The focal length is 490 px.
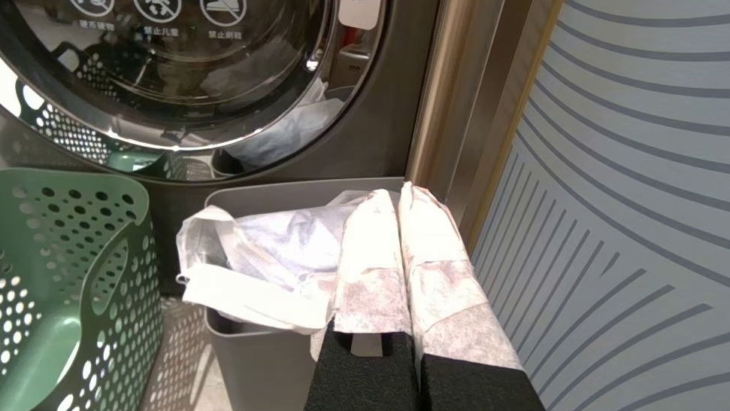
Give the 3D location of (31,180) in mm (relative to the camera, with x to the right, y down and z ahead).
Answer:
(-490, -37, 698)

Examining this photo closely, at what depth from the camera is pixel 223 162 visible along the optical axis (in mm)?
709

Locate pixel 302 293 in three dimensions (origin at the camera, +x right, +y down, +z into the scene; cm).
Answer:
(-7.5, 10.2, 56.5)

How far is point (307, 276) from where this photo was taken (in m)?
0.589

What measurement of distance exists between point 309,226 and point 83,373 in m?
0.312

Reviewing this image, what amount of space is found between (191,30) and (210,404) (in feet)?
1.856

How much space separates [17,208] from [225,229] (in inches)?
14.56

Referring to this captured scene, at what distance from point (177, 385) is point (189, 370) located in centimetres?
3.0

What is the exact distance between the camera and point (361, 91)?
66.7 cm

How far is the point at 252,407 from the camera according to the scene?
0.669 m

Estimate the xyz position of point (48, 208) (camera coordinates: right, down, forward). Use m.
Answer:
(-0.488, 0.005, 0.731)

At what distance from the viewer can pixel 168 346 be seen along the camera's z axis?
0.832 meters

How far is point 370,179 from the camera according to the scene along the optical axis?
2.510 ft

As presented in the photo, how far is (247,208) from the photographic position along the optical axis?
2.424ft

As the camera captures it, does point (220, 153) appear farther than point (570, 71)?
Yes

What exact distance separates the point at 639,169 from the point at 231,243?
1.586ft

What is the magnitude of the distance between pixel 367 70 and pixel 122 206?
42.3 centimetres

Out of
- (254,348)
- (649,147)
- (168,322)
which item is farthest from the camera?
(168,322)

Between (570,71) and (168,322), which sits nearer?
(570,71)

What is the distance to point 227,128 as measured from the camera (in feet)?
2.231

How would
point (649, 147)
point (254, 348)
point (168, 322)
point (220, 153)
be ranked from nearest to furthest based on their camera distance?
point (649, 147) → point (254, 348) → point (220, 153) → point (168, 322)

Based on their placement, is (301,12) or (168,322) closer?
(301,12)

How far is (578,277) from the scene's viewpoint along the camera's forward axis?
0.253 meters
